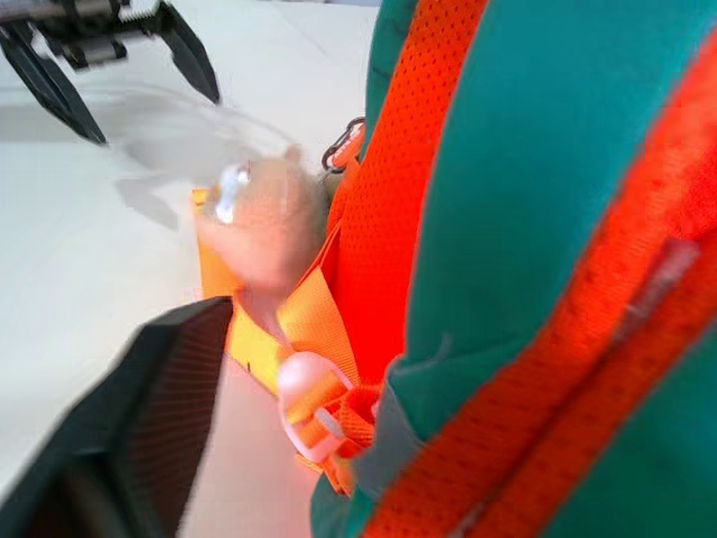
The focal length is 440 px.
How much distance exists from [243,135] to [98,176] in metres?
0.114

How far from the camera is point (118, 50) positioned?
258mm

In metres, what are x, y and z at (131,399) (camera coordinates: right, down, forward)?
(-0.031, 0.018, 0.061)

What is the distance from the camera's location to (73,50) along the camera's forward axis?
24.3 cm

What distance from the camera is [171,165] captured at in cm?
31.2

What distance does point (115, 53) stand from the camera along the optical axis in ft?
0.847

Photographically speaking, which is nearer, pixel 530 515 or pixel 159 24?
pixel 530 515

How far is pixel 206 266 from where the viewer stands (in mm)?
236

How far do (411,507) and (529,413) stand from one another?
0.071 feet

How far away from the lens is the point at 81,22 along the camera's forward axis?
0.770 feet

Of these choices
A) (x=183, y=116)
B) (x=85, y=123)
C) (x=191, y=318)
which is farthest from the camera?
(x=183, y=116)

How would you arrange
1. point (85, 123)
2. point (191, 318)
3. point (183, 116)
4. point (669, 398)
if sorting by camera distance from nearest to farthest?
point (669, 398), point (191, 318), point (85, 123), point (183, 116)

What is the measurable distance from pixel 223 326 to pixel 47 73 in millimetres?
227

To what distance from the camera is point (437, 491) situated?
0.198 feet

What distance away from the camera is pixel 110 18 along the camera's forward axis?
243 mm

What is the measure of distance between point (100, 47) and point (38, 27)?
29 mm

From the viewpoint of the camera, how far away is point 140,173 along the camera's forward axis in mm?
301

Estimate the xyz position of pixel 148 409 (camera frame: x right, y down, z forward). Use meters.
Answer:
(-0.029, 0.020, 0.062)

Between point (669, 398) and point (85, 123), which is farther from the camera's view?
point (85, 123)

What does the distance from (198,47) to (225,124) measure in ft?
0.281

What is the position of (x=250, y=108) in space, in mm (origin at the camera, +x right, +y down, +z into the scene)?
(-89, -140, 384)

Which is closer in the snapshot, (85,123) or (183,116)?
(85,123)
